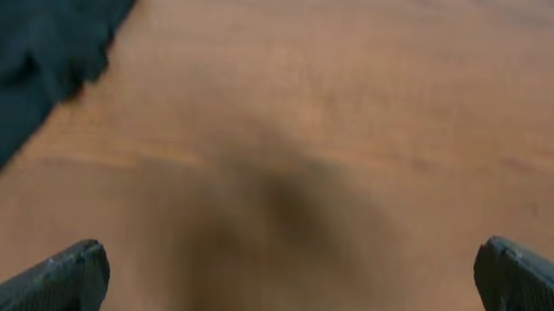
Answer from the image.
can u tell if the dark cloth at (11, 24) is left or right of gripper
left
In the direction the gripper is pointing, how far off is the dark cloth?
approx. 27.6 centimetres
